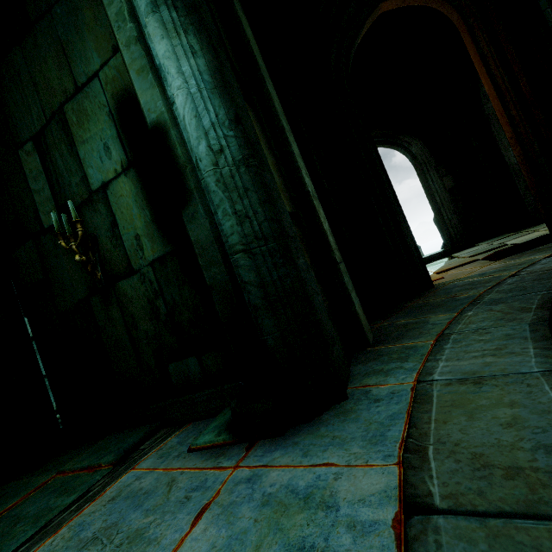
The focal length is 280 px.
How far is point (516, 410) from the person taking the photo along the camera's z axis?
121 centimetres

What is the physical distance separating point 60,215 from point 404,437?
4.14 metres

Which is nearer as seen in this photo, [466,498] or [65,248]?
[466,498]

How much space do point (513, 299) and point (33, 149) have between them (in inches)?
222

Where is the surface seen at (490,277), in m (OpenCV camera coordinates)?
(2.92, 0.02, 3.77)

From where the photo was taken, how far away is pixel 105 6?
2199 millimetres

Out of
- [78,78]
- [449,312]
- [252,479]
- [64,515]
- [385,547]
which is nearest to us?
[385,547]

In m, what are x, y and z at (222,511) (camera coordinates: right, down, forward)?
(-0.25, 1.10, 1.29)

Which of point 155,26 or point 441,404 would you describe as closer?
point 441,404

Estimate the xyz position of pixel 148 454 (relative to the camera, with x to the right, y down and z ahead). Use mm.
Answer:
(-1046, 1465, 2270)

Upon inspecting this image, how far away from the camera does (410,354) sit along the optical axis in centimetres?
225

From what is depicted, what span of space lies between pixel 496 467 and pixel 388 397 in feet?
2.46

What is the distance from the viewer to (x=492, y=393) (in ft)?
4.54

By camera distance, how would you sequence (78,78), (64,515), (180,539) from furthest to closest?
(78,78), (64,515), (180,539)

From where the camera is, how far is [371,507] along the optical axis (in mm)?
1019

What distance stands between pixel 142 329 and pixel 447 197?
9.86 m

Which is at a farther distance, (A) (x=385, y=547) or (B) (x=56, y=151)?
(B) (x=56, y=151)

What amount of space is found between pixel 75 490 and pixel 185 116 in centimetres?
288

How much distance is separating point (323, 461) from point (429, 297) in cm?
334

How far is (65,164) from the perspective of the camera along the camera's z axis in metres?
3.28

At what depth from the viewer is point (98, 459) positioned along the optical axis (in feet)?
7.94

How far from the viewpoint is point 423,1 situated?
433 centimetres

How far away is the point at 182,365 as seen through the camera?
2.93m
